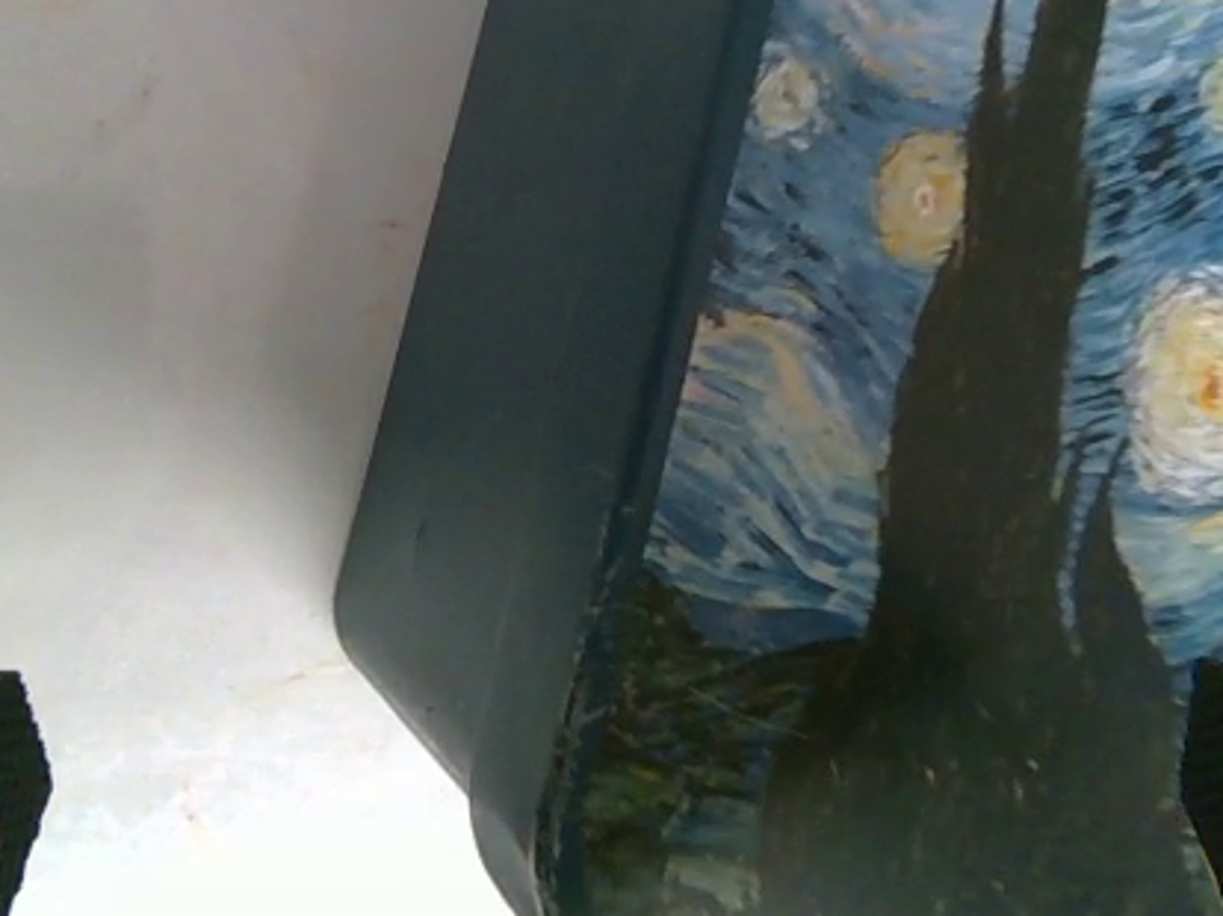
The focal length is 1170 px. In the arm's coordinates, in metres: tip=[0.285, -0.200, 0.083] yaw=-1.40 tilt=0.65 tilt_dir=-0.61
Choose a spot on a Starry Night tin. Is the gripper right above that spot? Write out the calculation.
Starry Night tin: pixel (970, 311)
Spot straight below the gripper: (606, 735)
Gap right in the image ≈ 0.032 m
Gap up in the image ≈ 0.034 m
Image right, in the arm's axes = (cos(yaw), sin(yaw)) = (cos(-1.40), sin(-1.40)) = (0.170, -0.985)
Image up, in the arm's axes = (-sin(yaw), cos(yaw)) = (0.985, 0.170)
Move = gap right × image right + gap up × image up = 0.032 × (0.170, -0.985) + 0.034 × (0.985, 0.170) = (0.039, -0.026) m
New position = tip + move = (0.285, -0.200) + (0.039, -0.026) = (0.324, -0.226) m
Distance to move = √(0.039² + (-0.026)²) = 0.047 m
Lined up (within 0.02 m)? 0.047 ≥ 0.02, so no
